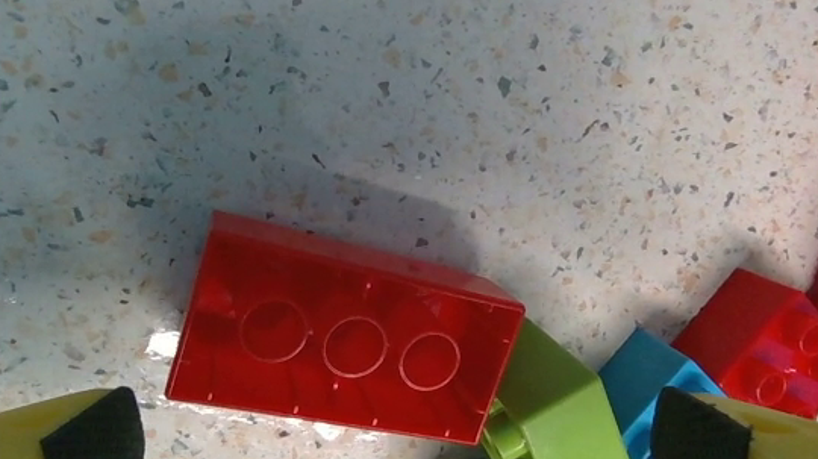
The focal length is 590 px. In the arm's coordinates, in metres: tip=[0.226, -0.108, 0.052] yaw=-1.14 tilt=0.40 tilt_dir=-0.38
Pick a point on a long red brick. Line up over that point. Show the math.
Long red brick: pixel (346, 344)
Spot straight below the gripper: (366, 365)
Error right in the picture: about -0.004 m
Error up in the picture: about 0.004 m
Picture right, in the arm's axes = (cos(yaw), sin(yaw)) = (cos(-1.14), sin(-1.14)) = (0.418, -0.909)
Picture up, in the arm's axes = (-sin(yaw), cos(yaw)) = (0.909, 0.418)
Move = error right * picture right + error up * picture up = -0.004 * (0.418, -0.909) + 0.004 * (0.909, 0.418) = (0.002, 0.005) m
Goal = tip + move = (0.226, -0.108) + (0.002, 0.005) = (0.228, -0.103) m
Distance to move = sqrt(0.002^2 + 0.005^2) = 0.005 m
Lined up before the move (within 0.02 m)? 0.005 < 0.02, so yes
